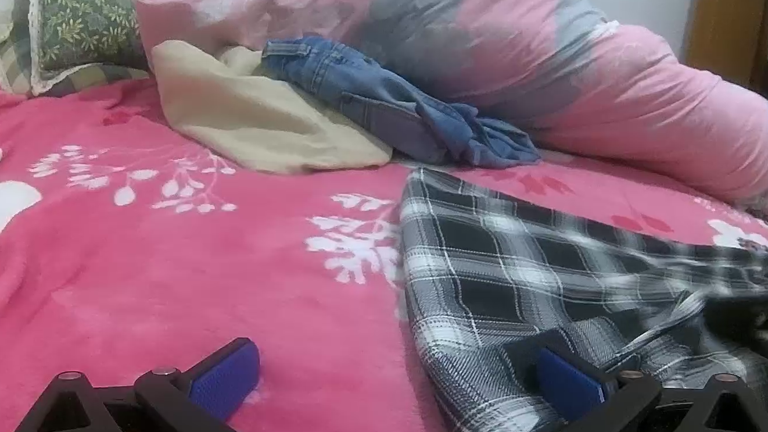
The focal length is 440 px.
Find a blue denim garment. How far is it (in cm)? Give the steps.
Pixel: (433, 131)
Opposite edges: (383, 141), (411, 84)
Apparent size = sqrt((411 - 383)^2 + (141 - 84)^2) = 64 px
Physical size: about 6.5 cm
Depth = focal length * physical size / apparent size = 440 * 6.5 / 64 = 44.7 cm
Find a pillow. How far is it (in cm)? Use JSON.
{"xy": [81, 21], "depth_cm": 44.1}
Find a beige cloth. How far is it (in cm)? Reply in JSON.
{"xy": [252, 118], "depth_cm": 38.3}
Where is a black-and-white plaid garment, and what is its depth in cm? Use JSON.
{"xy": [501, 272], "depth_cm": 21.9}
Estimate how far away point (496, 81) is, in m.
0.60
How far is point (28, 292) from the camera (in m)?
0.13
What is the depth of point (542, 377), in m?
0.13
